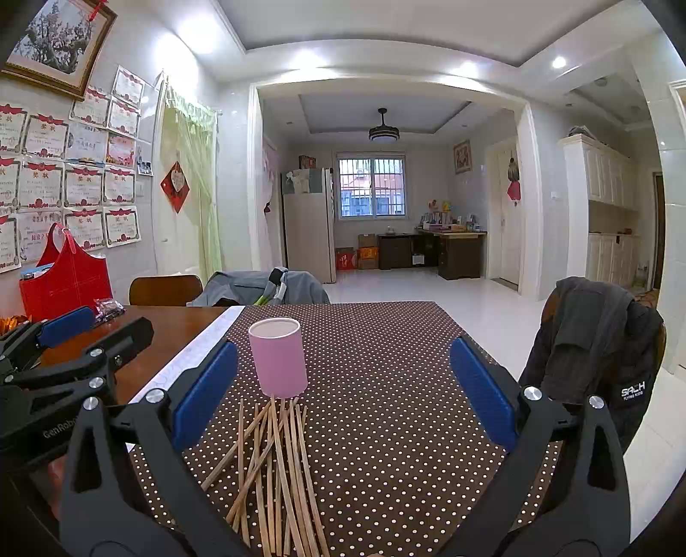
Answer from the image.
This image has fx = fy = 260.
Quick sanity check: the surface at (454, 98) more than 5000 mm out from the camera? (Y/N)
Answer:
N
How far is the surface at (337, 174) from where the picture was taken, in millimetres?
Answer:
4986 mm
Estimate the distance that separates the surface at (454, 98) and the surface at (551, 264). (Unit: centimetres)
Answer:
230.5 cm
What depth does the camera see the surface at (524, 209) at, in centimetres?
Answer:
269.3 cm
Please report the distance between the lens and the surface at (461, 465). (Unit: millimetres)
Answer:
208 mm
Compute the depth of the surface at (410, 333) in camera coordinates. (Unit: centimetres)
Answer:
57.6 cm
